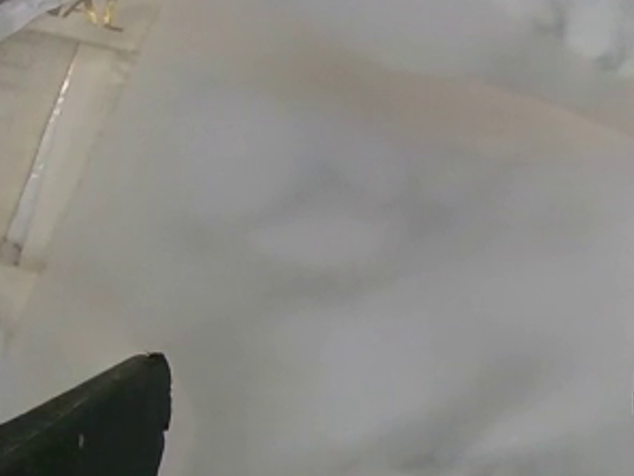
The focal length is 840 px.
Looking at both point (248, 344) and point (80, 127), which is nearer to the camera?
point (80, 127)

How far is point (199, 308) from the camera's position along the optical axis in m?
0.28

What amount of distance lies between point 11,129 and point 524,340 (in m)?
0.18

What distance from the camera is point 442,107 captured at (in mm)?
280

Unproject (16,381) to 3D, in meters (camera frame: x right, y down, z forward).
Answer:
(-0.096, 0.047, 0.283)

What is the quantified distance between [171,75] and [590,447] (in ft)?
0.67

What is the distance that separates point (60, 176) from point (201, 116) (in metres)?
0.05

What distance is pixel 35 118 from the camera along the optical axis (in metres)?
0.27

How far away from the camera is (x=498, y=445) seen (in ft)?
1.01

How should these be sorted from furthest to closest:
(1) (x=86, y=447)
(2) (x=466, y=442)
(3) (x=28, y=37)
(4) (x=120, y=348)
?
(2) (x=466, y=442), (4) (x=120, y=348), (3) (x=28, y=37), (1) (x=86, y=447)

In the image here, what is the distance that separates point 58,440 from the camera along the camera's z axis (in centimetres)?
11.2

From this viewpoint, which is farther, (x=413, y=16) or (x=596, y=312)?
(x=596, y=312)

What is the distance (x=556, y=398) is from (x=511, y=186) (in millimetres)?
83

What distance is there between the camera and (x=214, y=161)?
27.6 cm

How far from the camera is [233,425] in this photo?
29.4 centimetres

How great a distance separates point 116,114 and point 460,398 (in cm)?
15.2

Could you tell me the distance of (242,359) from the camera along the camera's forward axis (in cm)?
29.0

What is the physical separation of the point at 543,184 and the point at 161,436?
7.20 inches

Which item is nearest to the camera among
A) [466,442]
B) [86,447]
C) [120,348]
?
[86,447]

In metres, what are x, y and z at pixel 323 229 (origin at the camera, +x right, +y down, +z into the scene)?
(0.003, -0.003, 0.284)

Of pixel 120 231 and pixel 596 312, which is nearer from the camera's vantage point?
pixel 120 231

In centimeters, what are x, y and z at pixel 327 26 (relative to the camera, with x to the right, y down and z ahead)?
(0.4, -6.7, 27.1)

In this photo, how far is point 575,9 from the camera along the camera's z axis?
0.913 feet
